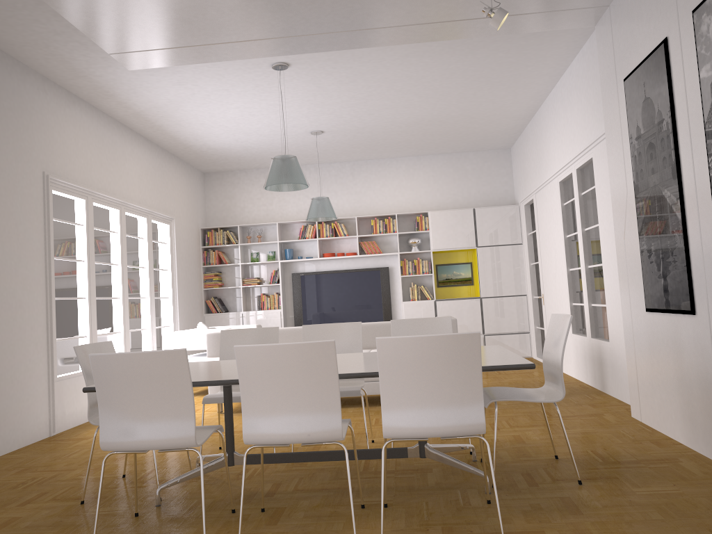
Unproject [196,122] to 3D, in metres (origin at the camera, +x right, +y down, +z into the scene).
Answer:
(-2.06, -1.69, 7.95)

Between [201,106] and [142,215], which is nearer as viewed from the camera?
[201,106]

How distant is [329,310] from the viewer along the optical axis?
34.2ft

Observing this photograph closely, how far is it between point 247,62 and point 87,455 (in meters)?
3.84

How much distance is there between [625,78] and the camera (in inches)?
185

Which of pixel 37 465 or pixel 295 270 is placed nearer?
pixel 37 465

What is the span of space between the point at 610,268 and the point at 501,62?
2430mm

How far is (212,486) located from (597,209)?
14.5ft

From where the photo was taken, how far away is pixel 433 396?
282 centimetres

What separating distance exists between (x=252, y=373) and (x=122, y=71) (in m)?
4.41

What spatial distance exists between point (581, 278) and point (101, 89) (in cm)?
566

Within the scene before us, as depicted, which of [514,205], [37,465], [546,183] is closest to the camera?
[37,465]

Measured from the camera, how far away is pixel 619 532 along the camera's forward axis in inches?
108

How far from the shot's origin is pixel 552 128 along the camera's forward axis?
766cm

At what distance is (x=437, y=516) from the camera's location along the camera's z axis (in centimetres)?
307

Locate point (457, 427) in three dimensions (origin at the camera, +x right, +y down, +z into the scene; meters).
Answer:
(0.46, 0.79, 2.80)

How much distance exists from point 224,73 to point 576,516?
204 inches

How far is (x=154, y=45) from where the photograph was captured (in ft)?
16.9

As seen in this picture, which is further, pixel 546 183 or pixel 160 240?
pixel 160 240

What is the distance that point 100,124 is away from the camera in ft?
23.6

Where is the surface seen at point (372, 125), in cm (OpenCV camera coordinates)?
(23, -179, 859)

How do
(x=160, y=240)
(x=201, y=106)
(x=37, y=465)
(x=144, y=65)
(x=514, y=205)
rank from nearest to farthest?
1. (x=37, y=465)
2. (x=144, y=65)
3. (x=201, y=106)
4. (x=160, y=240)
5. (x=514, y=205)

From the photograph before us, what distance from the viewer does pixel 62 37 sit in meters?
5.30
